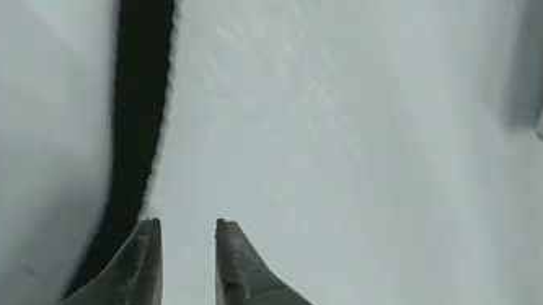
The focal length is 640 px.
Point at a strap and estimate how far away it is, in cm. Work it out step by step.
Position in the image: (142, 57)
Opposite edges: (118, 25), (171, 33)
Size in the image = sqrt((171 - 118)**2 + (33 - 25)**2) = 54 px
Real size ~ 1.4 cm
Distance from the camera = focal length * real size / size in the image = 640 * 1.4 / 54 = 16.6 cm
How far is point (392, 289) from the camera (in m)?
0.216
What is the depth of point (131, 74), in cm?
16.5
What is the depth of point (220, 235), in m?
0.132
